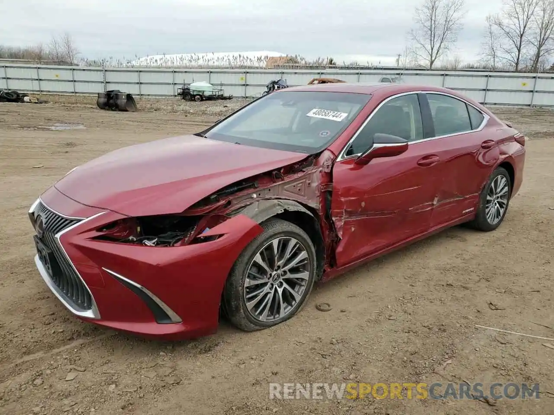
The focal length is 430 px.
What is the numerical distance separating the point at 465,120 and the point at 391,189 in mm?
1644

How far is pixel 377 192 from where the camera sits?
11.4 feet

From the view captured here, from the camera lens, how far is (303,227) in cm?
322

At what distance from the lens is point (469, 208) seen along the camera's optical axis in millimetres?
4668

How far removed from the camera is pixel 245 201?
2783 millimetres

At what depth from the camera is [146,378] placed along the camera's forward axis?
2.49 meters

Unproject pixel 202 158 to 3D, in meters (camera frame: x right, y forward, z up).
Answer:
(-0.54, 3.16, 0.36)

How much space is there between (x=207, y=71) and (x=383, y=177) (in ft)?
94.0

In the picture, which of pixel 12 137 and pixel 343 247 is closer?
pixel 343 247

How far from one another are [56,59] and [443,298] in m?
78.1

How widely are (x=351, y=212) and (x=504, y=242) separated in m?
2.48

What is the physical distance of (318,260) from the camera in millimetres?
3287

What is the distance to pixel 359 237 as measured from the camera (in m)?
3.46

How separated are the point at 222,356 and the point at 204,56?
50785 millimetres

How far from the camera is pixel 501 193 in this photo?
5113 mm

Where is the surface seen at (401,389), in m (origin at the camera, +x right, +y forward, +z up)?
(0.71, 2.48, -1.04)

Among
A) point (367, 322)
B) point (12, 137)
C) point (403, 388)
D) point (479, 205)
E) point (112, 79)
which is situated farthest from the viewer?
point (112, 79)

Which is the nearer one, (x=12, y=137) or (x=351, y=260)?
(x=351, y=260)

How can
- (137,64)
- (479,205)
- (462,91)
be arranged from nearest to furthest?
(479,205), (462,91), (137,64)

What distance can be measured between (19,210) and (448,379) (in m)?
5.21

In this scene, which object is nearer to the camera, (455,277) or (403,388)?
(403,388)

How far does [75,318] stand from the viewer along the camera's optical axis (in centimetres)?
305

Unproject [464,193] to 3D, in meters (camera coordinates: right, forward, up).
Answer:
(1.93, 4.48, 0.14)
